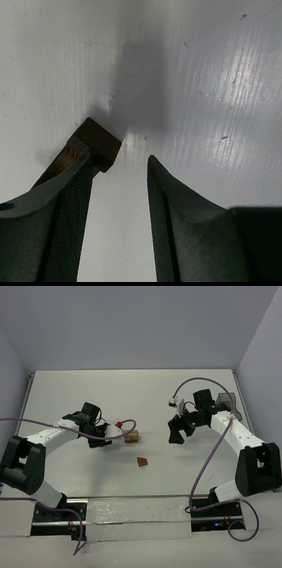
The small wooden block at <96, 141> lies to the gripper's left.
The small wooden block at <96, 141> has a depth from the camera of 16.4 cm.
